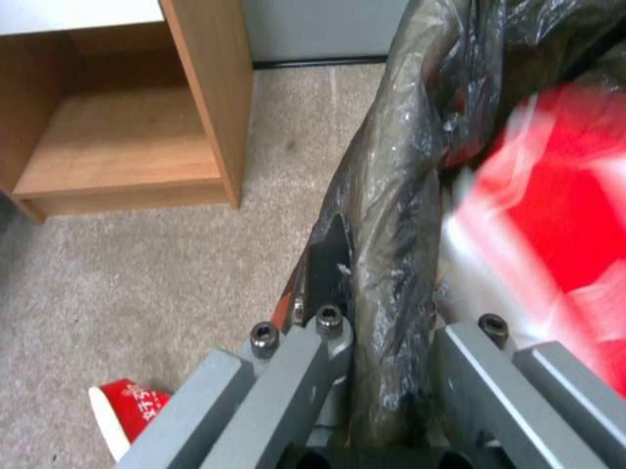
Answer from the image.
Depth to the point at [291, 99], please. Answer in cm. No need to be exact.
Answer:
Maybe 71 cm.
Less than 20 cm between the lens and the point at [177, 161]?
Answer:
Nope
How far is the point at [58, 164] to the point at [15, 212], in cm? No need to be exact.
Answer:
14 cm
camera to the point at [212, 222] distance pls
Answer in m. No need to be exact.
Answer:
Maybe 0.58 m.
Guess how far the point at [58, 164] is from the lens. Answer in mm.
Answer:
565 mm or so.
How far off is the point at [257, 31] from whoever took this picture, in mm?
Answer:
Its depth is about 720 mm.
